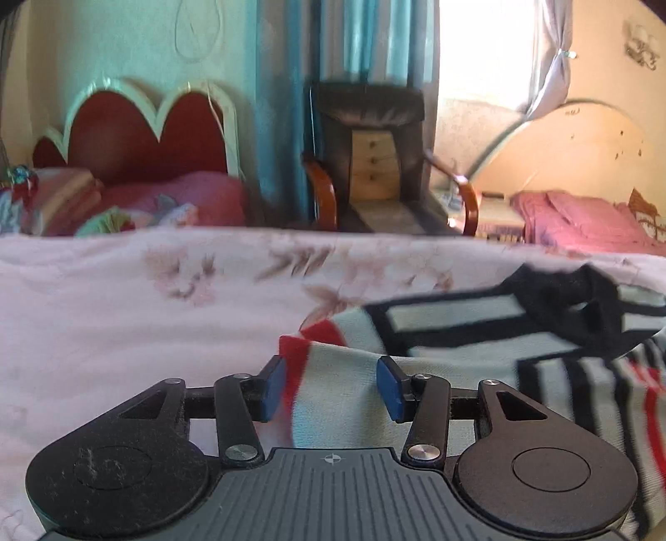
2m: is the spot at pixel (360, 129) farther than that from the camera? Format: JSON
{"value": false}
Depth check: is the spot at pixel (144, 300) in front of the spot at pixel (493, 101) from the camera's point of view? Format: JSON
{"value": true}
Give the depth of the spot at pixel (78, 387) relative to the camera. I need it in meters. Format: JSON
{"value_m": 0.146}
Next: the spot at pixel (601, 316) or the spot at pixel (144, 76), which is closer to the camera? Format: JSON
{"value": "spot at pixel (601, 316)"}
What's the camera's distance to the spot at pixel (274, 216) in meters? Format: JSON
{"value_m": 1.390}
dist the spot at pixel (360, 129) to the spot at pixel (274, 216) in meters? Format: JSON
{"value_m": 0.569}
